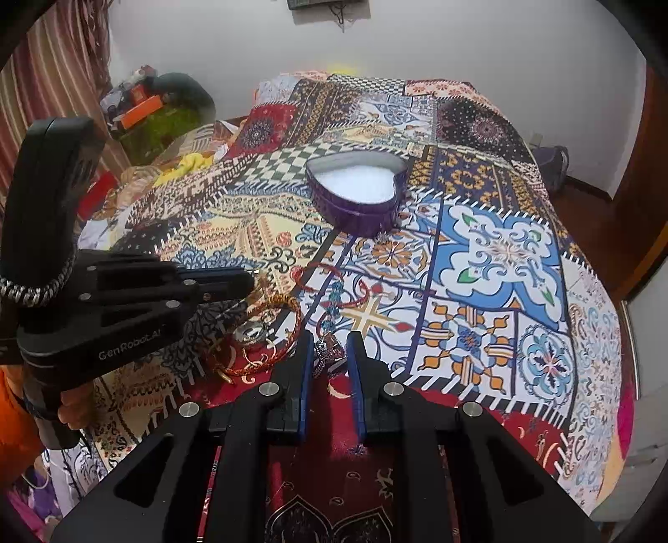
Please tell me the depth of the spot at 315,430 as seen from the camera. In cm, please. 10.3 centimeters
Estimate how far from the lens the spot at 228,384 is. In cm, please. 13.3 centimeters
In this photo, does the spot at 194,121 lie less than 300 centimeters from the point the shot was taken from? yes
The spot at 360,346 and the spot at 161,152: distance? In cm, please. 148.7 centimeters
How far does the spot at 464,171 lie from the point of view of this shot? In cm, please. 27.0 centimeters
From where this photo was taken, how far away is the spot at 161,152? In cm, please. 106.3 centimeters
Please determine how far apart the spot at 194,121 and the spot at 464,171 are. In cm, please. 182.3 centimeters
